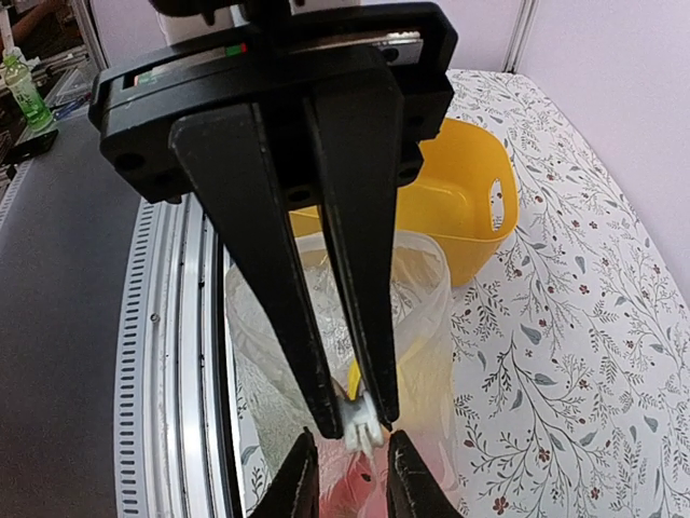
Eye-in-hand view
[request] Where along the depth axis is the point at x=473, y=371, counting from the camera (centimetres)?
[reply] 38.4
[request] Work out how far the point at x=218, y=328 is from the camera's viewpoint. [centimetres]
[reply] 40.3
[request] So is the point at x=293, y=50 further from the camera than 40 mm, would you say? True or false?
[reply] true
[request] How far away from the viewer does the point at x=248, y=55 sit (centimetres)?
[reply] 7.3
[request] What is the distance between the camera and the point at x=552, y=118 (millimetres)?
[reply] 694
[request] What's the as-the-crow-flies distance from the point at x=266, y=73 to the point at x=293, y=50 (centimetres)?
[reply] 1.0
